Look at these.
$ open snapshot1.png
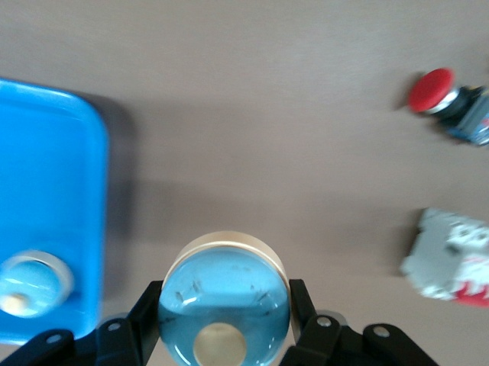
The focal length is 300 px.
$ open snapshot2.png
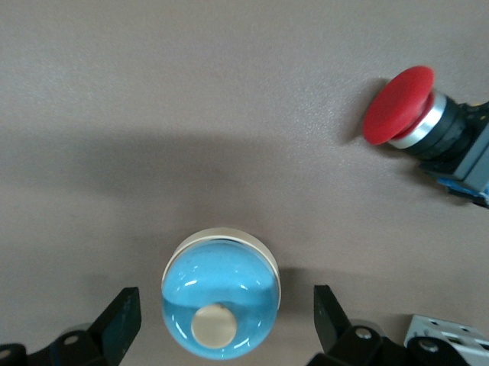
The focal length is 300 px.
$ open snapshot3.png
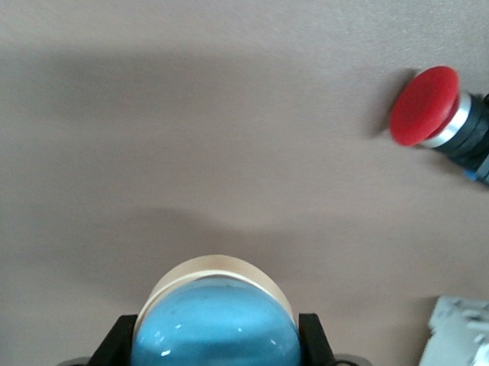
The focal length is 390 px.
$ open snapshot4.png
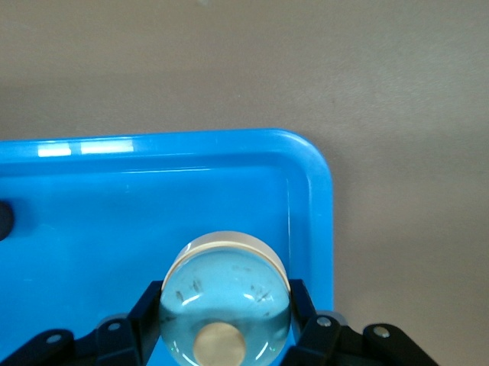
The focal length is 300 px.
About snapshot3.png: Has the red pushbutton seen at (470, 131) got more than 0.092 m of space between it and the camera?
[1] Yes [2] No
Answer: 1
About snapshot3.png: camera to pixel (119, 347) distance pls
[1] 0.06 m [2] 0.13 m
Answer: 2
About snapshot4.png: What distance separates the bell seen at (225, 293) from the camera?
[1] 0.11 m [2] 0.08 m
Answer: 1
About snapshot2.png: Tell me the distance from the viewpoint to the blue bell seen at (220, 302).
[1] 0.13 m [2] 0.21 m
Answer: 1
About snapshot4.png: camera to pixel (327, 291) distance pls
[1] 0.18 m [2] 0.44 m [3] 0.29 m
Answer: 1
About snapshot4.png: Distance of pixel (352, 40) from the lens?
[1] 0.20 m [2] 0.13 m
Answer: 1
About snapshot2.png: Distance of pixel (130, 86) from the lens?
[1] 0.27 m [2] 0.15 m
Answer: 2
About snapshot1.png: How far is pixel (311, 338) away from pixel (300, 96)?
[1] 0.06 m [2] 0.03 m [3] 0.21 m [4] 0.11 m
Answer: 3
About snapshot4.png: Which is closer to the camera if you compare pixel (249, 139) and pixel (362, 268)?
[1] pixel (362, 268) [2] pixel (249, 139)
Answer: 2
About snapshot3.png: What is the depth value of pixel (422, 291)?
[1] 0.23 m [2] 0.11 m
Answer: 1
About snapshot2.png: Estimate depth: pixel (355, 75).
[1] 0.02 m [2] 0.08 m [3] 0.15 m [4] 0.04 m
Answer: 3
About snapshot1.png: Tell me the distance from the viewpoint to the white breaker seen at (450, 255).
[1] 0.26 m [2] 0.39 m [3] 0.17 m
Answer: 1
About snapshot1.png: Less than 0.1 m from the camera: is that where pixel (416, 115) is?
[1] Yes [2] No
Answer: 2
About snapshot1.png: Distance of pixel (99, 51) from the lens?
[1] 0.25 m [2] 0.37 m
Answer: 1
